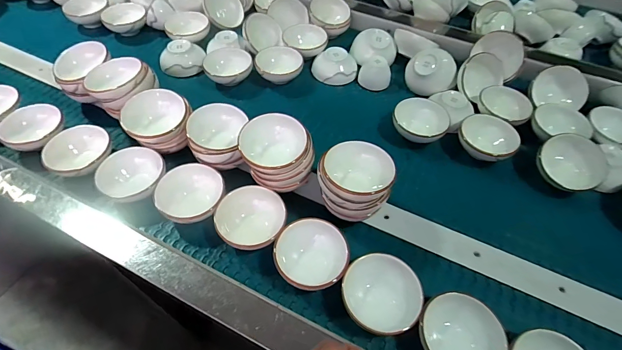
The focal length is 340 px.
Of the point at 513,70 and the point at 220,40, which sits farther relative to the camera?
the point at 220,40

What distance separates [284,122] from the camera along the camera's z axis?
1.849 feet

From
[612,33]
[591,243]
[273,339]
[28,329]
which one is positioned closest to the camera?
[273,339]

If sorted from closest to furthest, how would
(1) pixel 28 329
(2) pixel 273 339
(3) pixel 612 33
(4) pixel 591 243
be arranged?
(2) pixel 273 339, (4) pixel 591 243, (3) pixel 612 33, (1) pixel 28 329

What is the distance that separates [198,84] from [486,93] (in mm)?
653

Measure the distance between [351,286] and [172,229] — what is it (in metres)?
0.31

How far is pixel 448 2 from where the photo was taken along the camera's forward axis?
0.87 m

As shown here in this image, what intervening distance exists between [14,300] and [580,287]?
5.717ft

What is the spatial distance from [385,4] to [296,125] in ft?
2.07

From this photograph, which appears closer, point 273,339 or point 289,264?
point 273,339

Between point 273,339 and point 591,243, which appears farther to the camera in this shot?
point 591,243

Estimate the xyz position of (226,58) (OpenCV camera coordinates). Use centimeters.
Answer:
(-19.4, -26.7, 79.0)

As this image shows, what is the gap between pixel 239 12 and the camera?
921mm

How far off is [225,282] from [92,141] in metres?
0.39

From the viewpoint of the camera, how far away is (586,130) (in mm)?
731

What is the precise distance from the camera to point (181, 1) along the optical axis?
2.942 feet

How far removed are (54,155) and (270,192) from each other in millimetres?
389

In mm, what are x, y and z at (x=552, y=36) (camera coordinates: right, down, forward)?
(620, -355, 881)

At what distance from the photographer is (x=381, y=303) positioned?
0.49 meters

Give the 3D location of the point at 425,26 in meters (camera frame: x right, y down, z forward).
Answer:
(0.318, -0.413, 0.954)

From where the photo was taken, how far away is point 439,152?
723 millimetres

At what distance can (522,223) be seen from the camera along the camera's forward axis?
2.566 ft

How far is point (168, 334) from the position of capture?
1261 mm
